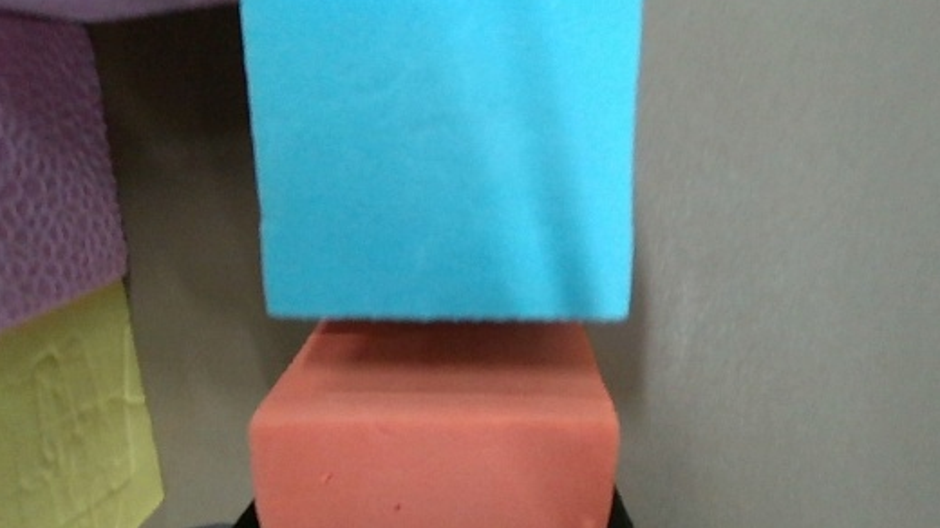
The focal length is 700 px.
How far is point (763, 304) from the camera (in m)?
0.17
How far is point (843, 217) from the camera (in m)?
0.16
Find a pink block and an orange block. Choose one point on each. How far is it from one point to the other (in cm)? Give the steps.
Pink block: pixel (11, 212), depth ≈ 13.2 cm
Orange block: pixel (434, 462), depth ≈ 11.4 cm
Offset in the image plane ≈ 9.2 cm
Depth offset = 13.2 - 11.4 = 1.8 cm
Distance = √(offset in the image plane² + depth offset²) = √(9.2² + 1.8²) = 9.4 cm
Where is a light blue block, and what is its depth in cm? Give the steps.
Location: (441, 51)
Edge pixels: (252, 109), (633, 109)
Size in the image = 633 - 252 = 381 px
Actual size ≈ 5.6 cm
Distance = focal length × actual size / size in the image = 700 × 5.6 / 381 = 10.3 cm
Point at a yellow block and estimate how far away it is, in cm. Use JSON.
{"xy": [33, 462], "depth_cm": 13.8}
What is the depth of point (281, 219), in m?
0.11
